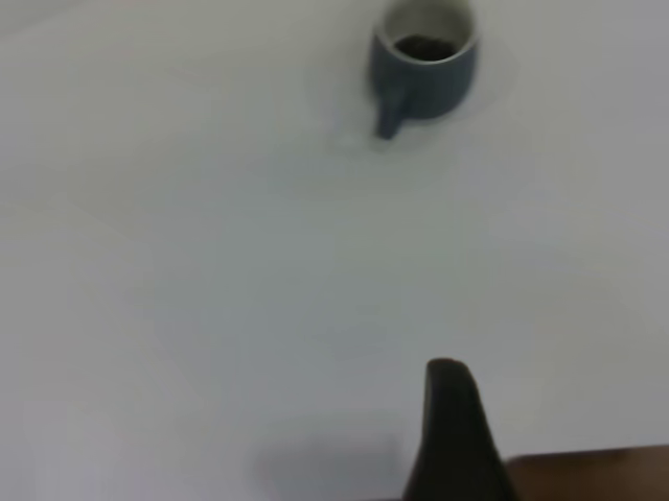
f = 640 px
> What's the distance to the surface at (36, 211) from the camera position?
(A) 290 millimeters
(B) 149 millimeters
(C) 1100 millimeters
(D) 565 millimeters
D
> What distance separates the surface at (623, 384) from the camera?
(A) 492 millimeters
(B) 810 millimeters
A
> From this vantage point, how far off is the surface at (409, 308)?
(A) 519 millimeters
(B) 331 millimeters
A
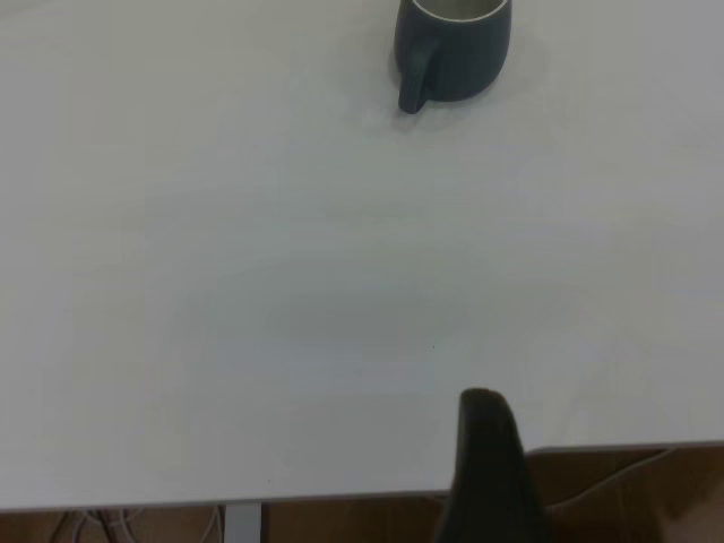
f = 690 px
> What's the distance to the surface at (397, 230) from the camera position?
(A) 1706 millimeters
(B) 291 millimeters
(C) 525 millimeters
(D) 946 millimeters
C
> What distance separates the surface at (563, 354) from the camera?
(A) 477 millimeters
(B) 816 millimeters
A
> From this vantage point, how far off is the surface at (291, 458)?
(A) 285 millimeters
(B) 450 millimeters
B
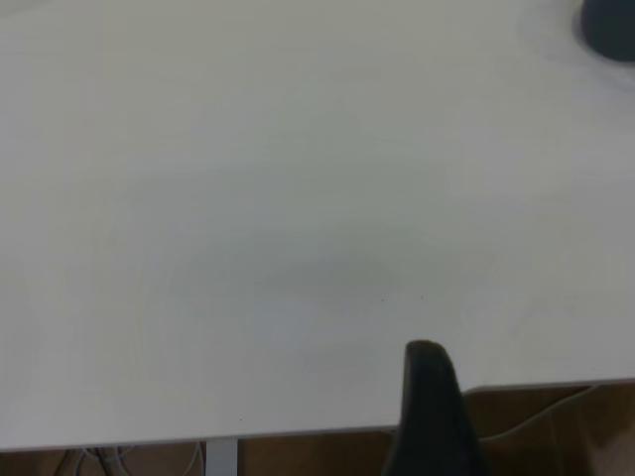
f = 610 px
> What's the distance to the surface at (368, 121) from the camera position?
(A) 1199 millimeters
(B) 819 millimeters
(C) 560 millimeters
C
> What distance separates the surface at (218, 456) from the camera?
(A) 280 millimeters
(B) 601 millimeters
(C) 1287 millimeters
C
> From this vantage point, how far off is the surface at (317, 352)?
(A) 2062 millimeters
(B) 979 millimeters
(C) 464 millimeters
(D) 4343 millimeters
C
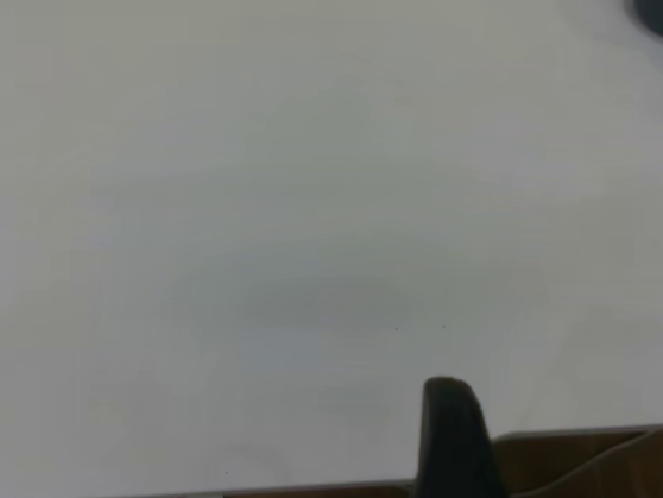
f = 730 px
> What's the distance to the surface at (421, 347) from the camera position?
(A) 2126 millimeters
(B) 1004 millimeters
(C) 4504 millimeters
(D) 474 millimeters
D
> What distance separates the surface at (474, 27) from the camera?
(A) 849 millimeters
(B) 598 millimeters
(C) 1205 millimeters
B
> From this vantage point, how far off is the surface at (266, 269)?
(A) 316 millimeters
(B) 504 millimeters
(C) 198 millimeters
B
